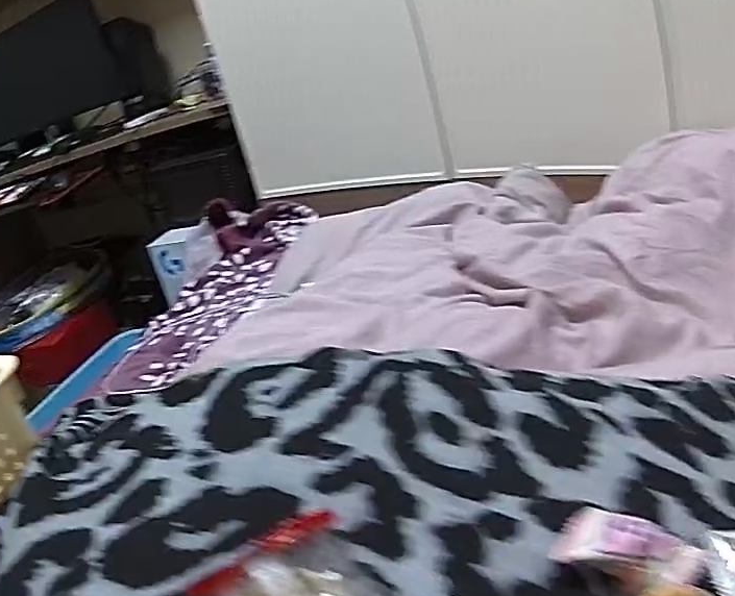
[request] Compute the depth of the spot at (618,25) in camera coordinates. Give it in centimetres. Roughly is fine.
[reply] Looks like 102 cm.
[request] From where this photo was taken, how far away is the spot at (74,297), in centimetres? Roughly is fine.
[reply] Approximately 171 cm.
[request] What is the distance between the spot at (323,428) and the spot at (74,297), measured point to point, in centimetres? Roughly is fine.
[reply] ~164 cm
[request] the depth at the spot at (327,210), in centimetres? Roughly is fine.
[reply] About 140 cm.
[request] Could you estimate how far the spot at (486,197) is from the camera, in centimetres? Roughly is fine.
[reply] 104 cm.
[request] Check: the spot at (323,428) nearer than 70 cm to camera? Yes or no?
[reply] yes
